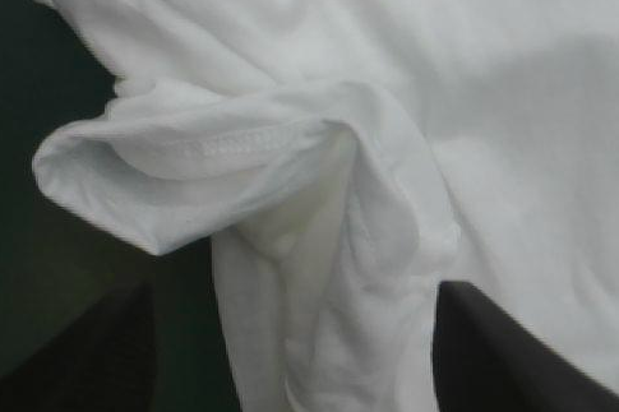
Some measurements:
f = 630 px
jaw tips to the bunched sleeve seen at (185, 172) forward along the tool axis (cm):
8
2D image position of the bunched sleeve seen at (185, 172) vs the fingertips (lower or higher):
higher
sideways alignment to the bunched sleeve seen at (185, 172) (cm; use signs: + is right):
-3
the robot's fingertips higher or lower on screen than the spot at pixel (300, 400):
higher
